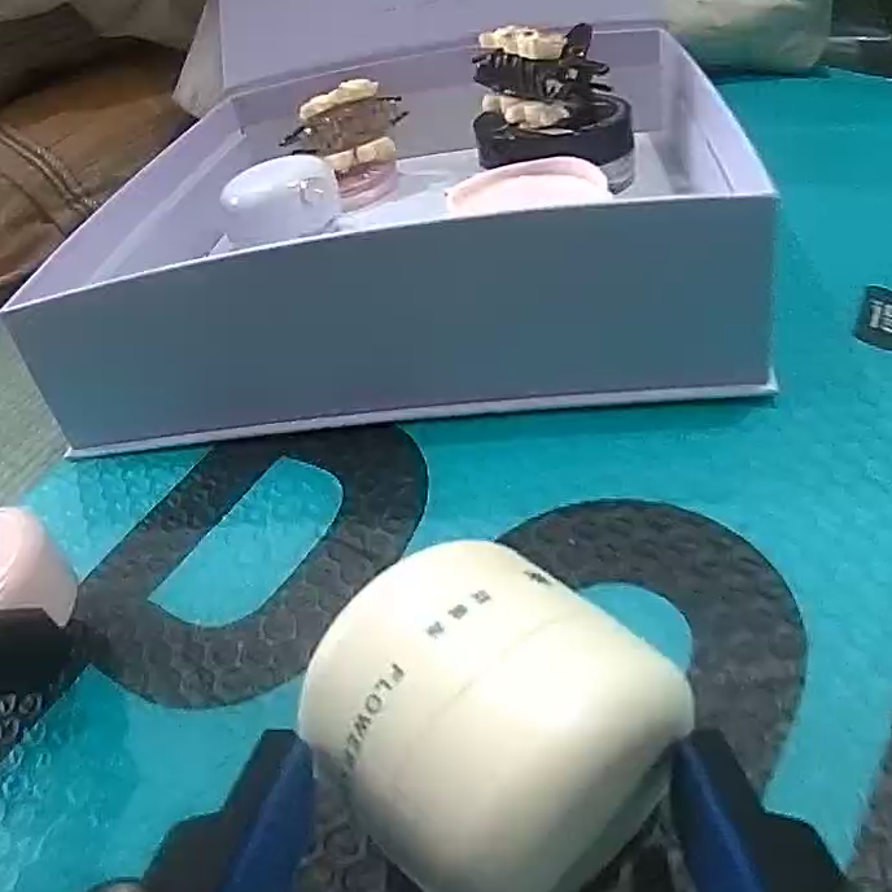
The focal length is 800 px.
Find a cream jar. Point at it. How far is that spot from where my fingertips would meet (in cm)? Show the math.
Where the fingertips would meet: at (494, 757), depth ≈ 12.9 cm
Cream jar: at (498, 730), depth ≈ 10.2 cm
Forward = object depth - fingertip depth = 10.2 - 12.9 = -2.7 cm
Right of the fingertips ≈ 0.0 cm
Down from the fingertips ≈ -1.1 cm
Distance = √(forward² + right² + down²) = √((-2.7)² + 0.0² + (-1.1)²) = 2.9 cm
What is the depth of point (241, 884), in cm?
8.4
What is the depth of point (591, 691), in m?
0.104
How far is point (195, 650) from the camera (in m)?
0.182
